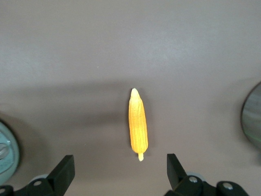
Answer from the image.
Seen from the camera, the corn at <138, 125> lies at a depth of 42.6 cm.
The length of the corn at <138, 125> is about 21.9 cm.
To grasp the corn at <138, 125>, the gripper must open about 4.8 cm.
